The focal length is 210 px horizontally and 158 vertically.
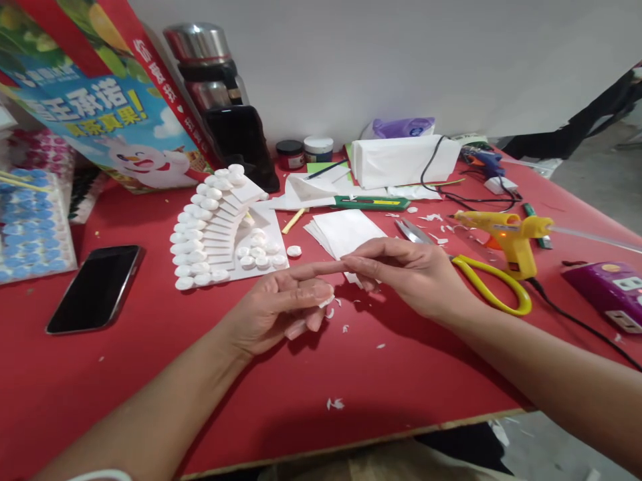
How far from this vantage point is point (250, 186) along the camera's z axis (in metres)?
0.282

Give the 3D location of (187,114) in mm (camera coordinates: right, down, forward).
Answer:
(-198, -247, 298)

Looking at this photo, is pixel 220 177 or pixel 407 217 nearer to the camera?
pixel 220 177

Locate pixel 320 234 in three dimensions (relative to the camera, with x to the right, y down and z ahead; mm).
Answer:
(-1, -11, 316)

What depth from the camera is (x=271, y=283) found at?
0.656 ft

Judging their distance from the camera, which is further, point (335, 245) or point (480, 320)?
point (335, 245)

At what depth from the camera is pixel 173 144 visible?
299mm

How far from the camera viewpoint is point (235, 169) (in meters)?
0.278

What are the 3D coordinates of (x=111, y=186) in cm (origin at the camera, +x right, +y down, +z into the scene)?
(-43.1, -14.7, 40.7)

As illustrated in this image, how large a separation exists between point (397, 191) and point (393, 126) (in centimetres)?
16.1

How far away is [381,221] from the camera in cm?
34.2

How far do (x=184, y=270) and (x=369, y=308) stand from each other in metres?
0.241

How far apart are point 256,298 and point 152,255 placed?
0.241 metres

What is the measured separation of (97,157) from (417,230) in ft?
1.634

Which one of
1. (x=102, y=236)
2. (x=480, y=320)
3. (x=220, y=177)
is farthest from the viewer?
(x=102, y=236)

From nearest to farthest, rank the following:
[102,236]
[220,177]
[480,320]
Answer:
[480,320]
[220,177]
[102,236]

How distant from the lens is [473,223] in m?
0.294

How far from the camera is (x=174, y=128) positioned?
28.3 centimetres

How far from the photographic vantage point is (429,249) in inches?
7.41

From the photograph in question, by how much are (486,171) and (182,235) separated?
553mm

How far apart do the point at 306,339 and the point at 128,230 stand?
14.30 inches

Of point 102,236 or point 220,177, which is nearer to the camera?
point 220,177

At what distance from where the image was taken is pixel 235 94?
28.1 centimetres
